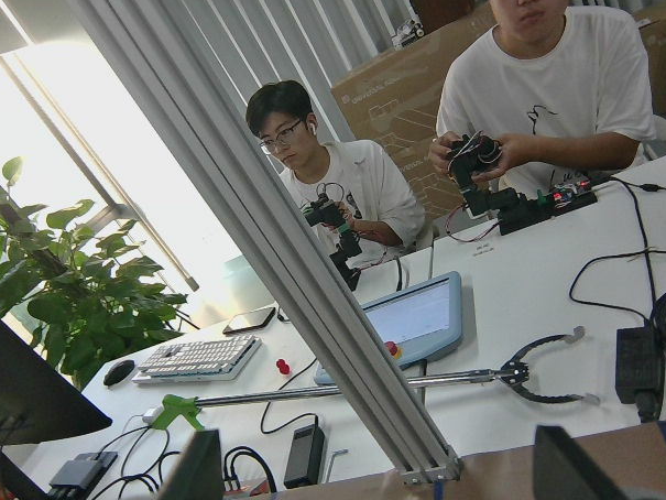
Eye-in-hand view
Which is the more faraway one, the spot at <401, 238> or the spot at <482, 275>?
The spot at <401, 238>.
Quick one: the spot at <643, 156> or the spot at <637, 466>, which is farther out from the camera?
The spot at <643, 156>.
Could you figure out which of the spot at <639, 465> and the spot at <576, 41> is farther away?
The spot at <576, 41>.
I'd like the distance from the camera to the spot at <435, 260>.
114.9 cm.
